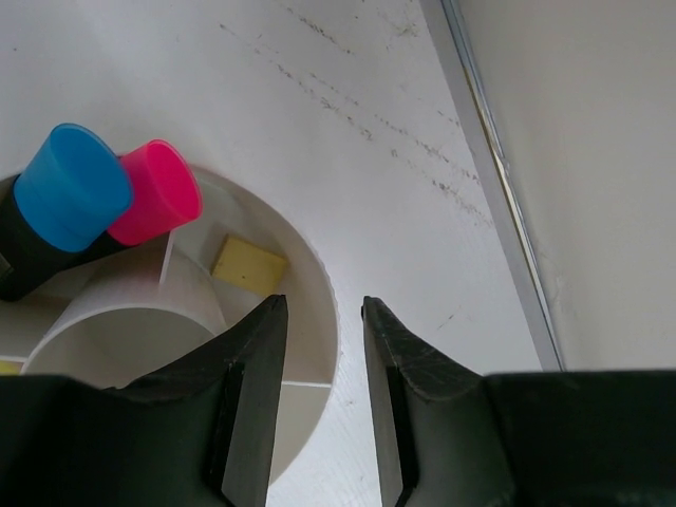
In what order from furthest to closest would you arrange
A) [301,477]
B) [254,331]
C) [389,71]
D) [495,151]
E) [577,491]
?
[495,151] > [301,477] > [389,71] > [254,331] > [577,491]

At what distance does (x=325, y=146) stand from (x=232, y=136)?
0.055 m

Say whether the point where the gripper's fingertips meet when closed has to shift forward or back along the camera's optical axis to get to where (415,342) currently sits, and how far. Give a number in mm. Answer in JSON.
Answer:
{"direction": "back", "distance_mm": 51}

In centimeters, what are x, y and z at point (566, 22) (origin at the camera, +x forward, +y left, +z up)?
(22.2, -12.3, 12.9)

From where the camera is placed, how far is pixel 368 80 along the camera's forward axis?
251mm

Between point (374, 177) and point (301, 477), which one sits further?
point (301, 477)

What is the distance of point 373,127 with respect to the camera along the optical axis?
0.846ft

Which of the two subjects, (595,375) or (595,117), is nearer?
(595,375)

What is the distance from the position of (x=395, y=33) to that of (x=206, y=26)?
0.367ft

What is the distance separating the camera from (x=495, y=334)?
12.87 inches

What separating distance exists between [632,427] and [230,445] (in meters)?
0.065

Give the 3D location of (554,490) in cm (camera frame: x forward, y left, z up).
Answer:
(2.9, -1.5, -1.6)

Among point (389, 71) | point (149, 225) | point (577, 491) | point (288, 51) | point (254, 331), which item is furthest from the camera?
point (389, 71)

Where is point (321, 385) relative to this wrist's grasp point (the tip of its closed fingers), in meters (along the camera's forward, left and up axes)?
(0.017, 0.002, -0.034)

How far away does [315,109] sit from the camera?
0.243 meters

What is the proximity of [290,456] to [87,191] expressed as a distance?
12.9cm

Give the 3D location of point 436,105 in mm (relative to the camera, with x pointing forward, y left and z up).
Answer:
(271, -63, 102)

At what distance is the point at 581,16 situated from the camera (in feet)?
0.702

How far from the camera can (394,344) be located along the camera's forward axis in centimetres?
9.6

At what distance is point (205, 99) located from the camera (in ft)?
0.722

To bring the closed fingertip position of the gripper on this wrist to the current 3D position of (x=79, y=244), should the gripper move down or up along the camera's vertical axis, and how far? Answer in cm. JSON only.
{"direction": "up", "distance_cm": 2.1}

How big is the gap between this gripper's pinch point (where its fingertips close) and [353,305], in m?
0.127

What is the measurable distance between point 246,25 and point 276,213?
0.103 metres

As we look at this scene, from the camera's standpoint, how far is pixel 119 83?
0.204m

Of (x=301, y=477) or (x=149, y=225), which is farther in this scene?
(x=301, y=477)

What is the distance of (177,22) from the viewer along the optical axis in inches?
8.22

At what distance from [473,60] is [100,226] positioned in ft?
0.874
